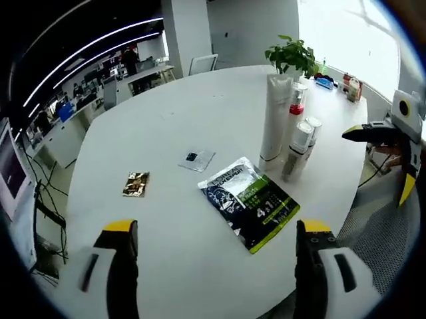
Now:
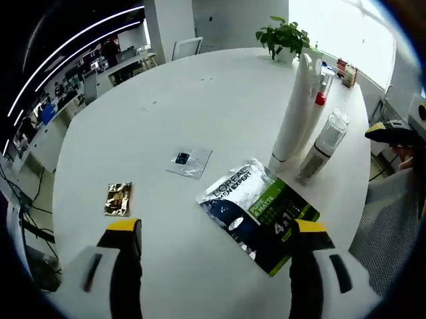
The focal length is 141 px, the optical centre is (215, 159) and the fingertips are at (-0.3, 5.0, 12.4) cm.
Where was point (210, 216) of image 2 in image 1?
[207, 198]
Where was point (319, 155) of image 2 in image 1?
[293, 153]
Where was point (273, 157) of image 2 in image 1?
[260, 158]
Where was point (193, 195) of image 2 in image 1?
[196, 183]
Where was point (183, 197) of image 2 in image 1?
[188, 185]
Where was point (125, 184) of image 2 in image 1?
[144, 173]
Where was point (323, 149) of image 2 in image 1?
[295, 148]
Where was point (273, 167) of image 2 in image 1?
[262, 166]
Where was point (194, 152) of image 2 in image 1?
[202, 153]
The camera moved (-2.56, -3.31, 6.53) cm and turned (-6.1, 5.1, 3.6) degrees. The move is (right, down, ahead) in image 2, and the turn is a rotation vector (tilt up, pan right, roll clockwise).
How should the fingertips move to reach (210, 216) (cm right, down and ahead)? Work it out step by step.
In image 1: (207, 198)
Lens distortion: small
With the camera's turn undone = (207, 198) rotated by (6.1, -5.1, -3.6) degrees = (197, 183)
Shift in y = 183 - 216 = -33 px
Pixels from centre = 183 - 159 = 24 px
Depth = (focal length · move down - pixels from centre · move ahead) / shift = (141 · (-3.31) - 24 · 6.53) / (-33) = (-466.71 - 156.72) / (-33) = -623.43 / (-33) = 18.9 cm
Right of the camera ≈ -0.8 cm
Down from the camera ≈ 8.1 cm
Offset = (right, down, depth) - fingertips = (-0.8, 8.1, 18.9) - (-0.3, 5.0, 12.4) = (-0.5, 3.1, 6.5) cm
Between the fingers? no
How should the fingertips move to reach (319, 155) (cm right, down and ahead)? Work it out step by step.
In image 1: (293, 153)
Lens distortion: too large to triangulate
Depth ≈ 14.0 cm
Right of the camera ≈ 12.9 cm
Down from the camera ≈ -0.5 cm
Offset = (right, down, depth) - fingertips = (12.9, -0.5, 14.0) - (-0.3, 5.0, 12.4) = (13.2, -5.5, 1.6) cm
Between the fingers? no
